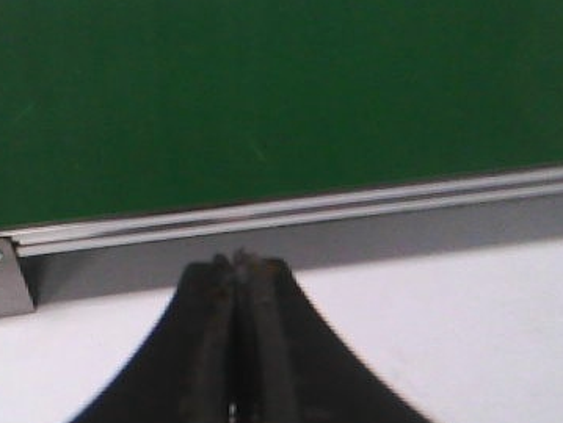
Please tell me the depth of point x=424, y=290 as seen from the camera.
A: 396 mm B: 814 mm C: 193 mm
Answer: A
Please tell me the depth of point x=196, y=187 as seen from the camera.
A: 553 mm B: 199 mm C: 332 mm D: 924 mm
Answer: C
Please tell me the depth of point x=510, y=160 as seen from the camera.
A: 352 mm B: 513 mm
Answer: A
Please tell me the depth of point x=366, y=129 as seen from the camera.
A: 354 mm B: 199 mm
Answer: A
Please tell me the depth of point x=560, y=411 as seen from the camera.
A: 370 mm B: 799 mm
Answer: A
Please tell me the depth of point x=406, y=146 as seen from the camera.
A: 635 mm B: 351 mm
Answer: B
